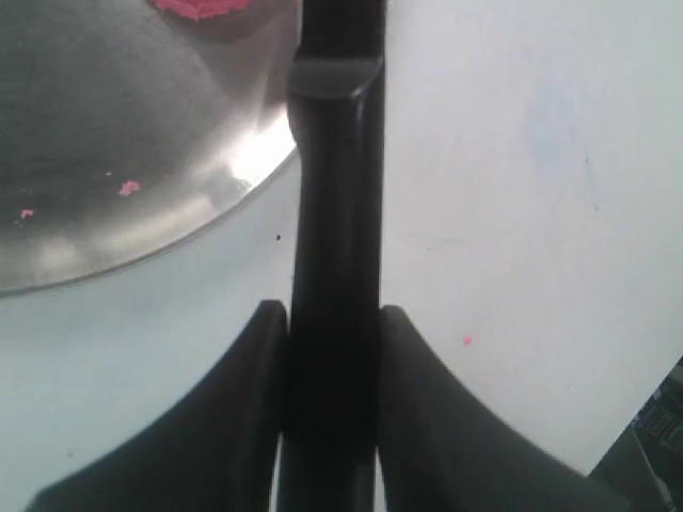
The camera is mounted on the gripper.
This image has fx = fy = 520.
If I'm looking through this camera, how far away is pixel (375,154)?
Pixel (375,154) sits about 10.7 cm away.
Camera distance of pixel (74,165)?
Approximately 19.5 cm.
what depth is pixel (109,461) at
Its depth is about 6.4 cm.
